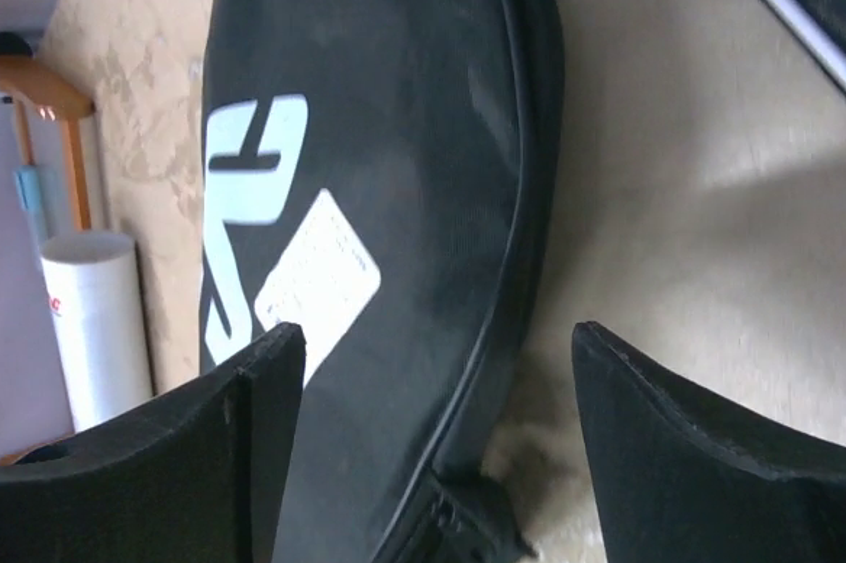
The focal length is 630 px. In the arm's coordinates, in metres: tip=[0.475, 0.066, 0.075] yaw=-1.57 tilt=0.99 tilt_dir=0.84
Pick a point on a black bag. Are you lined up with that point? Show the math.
Black bag: at (384, 65)
Going straight down, the gripper lands at: (464, 323)
Gap right in the image ~ -0.036 m
Gap up in the image ~ 0.060 m
Image right, in the arm's axes = (cos(yaw), sin(yaw)) = (cos(-1.57), sin(-1.57)) = (0.001, -1.000)
Image up, in the arm's axes = (-sin(yaw), cos(yaw)) = (1.000, 0.001)
Move = gap right * image right + gap up * image up = -0.036 * (0.001, -1.000) + 0.060 * (1.000, 0.001) = (0.060, 0.036) m
New position = tip + move = (0.475, 0.066) + (0.060, 0.036) = (0.535, 0.102) m
Length of the move = sqrt(0.060**2 + 0.036**2) = 0.070 m
Lined up (within 0.02 m)? 0.070 >= 0.02, so no
